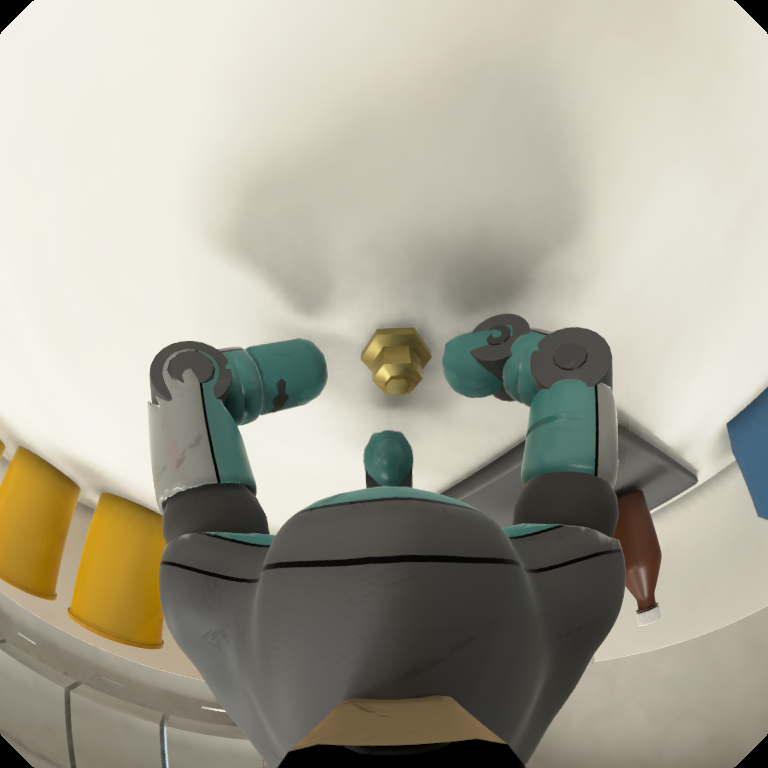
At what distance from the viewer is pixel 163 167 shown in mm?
68

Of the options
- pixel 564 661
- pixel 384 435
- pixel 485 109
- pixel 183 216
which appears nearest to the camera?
pixel 564 661

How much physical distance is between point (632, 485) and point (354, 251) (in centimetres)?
38.6

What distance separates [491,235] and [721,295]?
0.500 ft

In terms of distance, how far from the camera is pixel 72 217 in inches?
2.75

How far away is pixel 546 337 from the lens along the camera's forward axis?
79 mm

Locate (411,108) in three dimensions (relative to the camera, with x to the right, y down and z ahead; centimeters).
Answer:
(0.8, -7.7, 6.3)

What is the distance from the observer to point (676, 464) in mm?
243

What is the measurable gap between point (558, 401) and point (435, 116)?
8.3cm

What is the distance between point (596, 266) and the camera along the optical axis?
98mm

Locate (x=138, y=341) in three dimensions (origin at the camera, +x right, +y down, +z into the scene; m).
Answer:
(-0.124, -0.021, 0.123)

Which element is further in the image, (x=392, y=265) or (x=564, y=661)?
(x=392, y=265)

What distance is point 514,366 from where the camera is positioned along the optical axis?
8.3 centimetres

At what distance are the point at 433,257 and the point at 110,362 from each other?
7.15 inches

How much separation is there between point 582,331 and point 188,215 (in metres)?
0.130

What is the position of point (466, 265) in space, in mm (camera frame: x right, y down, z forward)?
(29, -42, 103)

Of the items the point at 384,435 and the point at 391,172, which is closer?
the point at 391,172

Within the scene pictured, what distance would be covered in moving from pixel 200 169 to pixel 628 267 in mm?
163

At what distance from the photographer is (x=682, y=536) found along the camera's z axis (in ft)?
1.280

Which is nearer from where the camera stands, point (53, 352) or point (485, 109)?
point (485, 109)

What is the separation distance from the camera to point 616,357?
0.135m

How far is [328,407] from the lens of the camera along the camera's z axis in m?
0.162

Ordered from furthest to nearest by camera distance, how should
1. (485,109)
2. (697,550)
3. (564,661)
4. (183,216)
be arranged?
1. (697,550)
2. (183,216)
3. (485,109)
4. (564,661)
